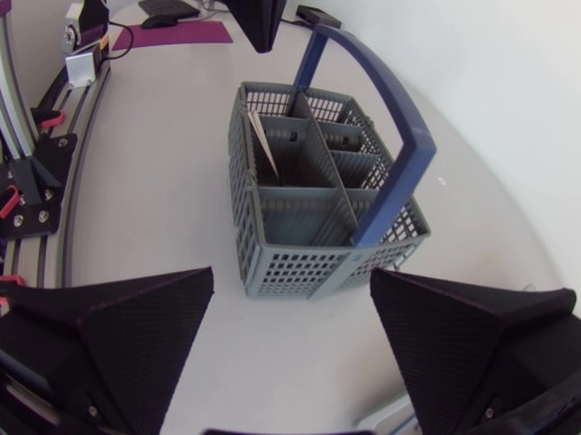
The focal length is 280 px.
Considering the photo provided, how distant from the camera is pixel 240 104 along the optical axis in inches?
10.81

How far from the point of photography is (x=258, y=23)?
0.677 ft

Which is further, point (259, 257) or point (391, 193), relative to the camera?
point (259, 257)

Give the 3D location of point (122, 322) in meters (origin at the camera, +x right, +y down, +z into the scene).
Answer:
(-0.037, 0.024, 0.050)

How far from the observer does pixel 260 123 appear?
0.282 m

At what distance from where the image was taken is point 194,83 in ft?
1.578

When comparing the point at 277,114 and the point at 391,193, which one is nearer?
the point at 391,193

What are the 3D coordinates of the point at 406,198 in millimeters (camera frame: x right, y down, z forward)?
(71, -11, 158)

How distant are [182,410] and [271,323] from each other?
0.127m

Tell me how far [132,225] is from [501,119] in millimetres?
831

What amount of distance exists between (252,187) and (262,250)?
49 millimetres

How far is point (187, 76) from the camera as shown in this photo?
493 millimetres

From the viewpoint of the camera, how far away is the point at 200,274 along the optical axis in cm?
9.1

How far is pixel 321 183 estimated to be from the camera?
0.263 meters

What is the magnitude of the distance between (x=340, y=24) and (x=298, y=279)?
3.914ft

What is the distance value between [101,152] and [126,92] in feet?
0.588

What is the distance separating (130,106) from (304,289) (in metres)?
0.422

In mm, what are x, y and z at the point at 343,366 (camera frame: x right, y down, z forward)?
(53, 154, 249)

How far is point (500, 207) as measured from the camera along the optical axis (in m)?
0.508

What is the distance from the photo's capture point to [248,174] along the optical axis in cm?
21.7

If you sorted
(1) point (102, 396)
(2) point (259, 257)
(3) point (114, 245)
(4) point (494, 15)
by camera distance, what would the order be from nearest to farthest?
(1) point (102, 396), (2) point (259, 257), (3) point (114, 245), (4) point (494, 15)

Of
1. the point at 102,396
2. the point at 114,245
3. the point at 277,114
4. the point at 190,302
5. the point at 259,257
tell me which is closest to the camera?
the point at 102,396

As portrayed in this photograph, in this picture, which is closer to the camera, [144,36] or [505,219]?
[505,219]
